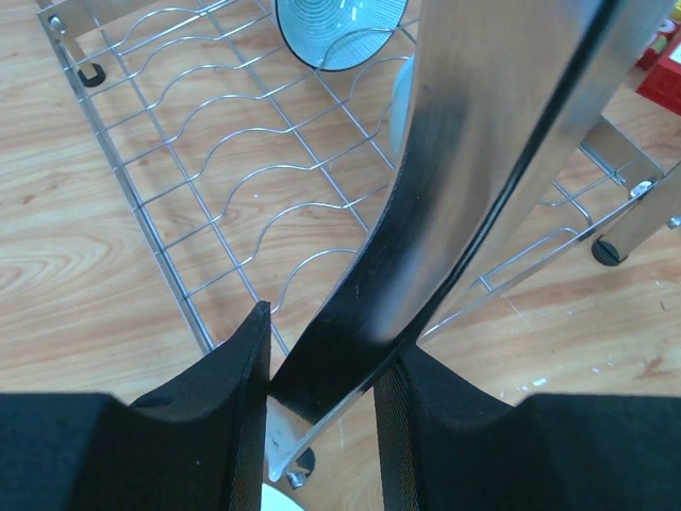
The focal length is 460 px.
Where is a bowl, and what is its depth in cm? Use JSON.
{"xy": [335, 31], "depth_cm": 34.8}
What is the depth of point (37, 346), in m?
0.32
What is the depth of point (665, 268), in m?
0.32
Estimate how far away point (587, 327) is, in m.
0.31
